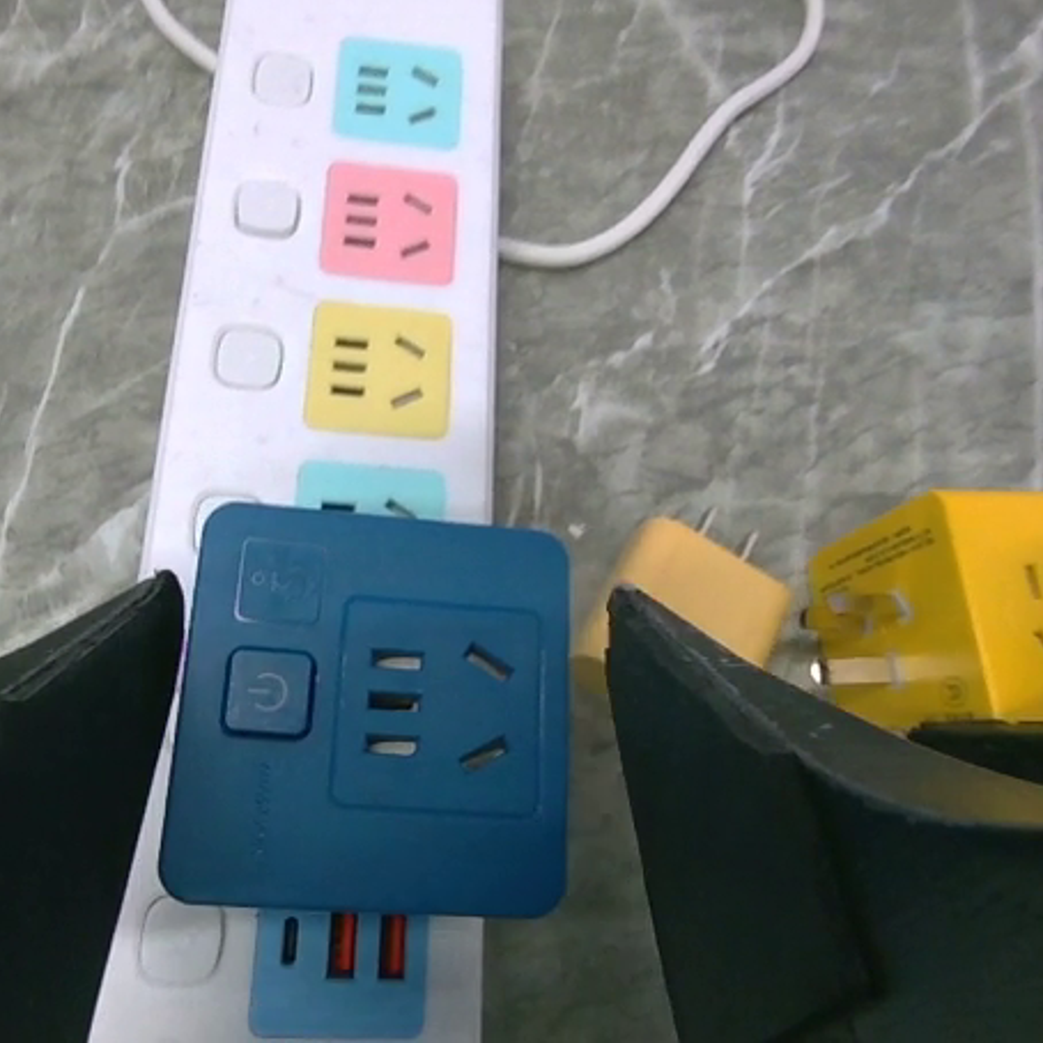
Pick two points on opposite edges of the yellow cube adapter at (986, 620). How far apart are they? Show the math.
Physical size ≈ 5.0 cm
Edge pixels: (986, 492), (986, 717)
Size in pixels = 717 − 492 = 225 px
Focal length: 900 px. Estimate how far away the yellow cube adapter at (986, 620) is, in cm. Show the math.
Distance from the camera = focal length × physical size / size in pixels = 900 × 5.0 / 225 = 20.0 cm
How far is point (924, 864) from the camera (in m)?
0.054
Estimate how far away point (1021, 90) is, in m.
0.337
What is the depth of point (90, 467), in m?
0.234
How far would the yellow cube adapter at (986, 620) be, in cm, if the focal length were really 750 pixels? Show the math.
Distance from the camera = focal length × physical size / size in pixels = 750 × 5.0 / 225 = 16.7 cm
